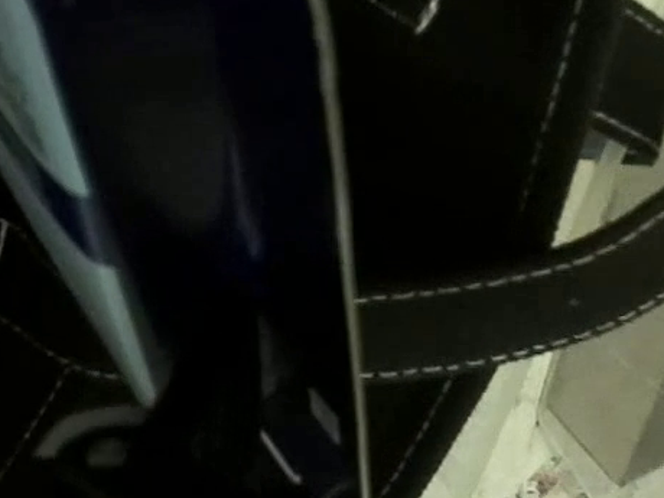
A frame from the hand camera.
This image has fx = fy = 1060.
[request] How far off is the spot at column 322, row 119 from whoever took this picture? Answer in a sentence.
[reply] The z-distance from the camera to the spot at column 322, row 119 is 12.7 cm.
[request] How far is the spot at column 637, row 406 located from the spot at column 243, row 230? Answer in a sentence.
[reply] The Euclidean distance from the spot at column 637, row 406 to the spot at column 243, row 230 measures 71.5 cm.
[request] From where this photo was taken, how far away is the spot at column 637, row 406? Answer in a sentence.
[reply] From where the picture was taken, the spot at column 637, row 406 is about 80.7 cm away.
